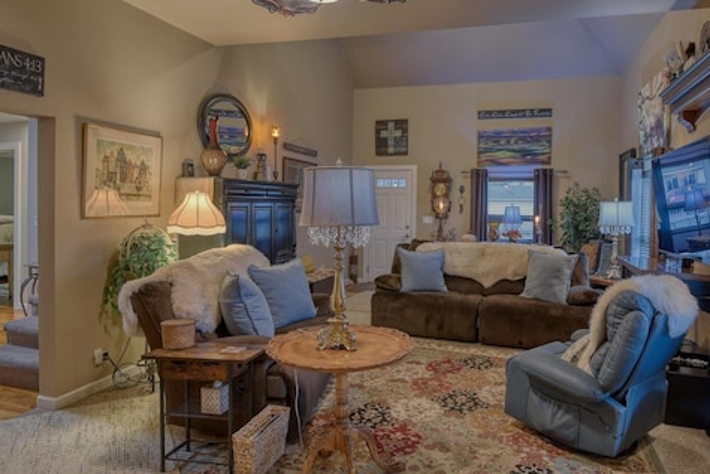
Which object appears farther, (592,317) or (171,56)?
(171,56)

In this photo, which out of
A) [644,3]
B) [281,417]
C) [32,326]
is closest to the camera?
[281,417]

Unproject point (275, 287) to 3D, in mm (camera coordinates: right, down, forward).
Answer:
(-554, 360, 3412)

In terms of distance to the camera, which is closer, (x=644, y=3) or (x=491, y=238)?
(x=644, y=3)

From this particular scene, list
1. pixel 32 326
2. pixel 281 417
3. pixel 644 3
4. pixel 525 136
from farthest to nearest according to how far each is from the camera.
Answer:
pixel 525 136
pixel 32 326
pixel 644 3
pixel 281 417

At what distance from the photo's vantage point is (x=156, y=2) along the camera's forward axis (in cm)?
351

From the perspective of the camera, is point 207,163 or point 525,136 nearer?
point 207,163

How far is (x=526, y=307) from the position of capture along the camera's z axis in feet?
14.5

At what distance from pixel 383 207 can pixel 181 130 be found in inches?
176

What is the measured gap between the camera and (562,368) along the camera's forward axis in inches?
102

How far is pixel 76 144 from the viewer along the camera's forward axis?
3.38m

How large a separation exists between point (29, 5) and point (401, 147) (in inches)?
232

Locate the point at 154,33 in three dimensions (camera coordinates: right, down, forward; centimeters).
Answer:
(-161, -166, 390)

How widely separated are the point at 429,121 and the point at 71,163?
5865 millimetres

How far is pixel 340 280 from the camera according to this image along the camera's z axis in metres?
2.25

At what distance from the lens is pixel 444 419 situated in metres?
3.00

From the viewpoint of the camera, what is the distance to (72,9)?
10.7 ft

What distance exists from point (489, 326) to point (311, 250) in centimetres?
329

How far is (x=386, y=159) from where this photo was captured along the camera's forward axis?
834cm

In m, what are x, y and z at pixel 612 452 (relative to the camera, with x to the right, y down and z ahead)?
(1.38, 1.15, 2.43)

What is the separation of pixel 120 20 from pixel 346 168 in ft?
8.52

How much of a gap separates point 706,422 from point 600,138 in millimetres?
5324

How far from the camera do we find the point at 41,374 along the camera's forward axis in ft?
11.1
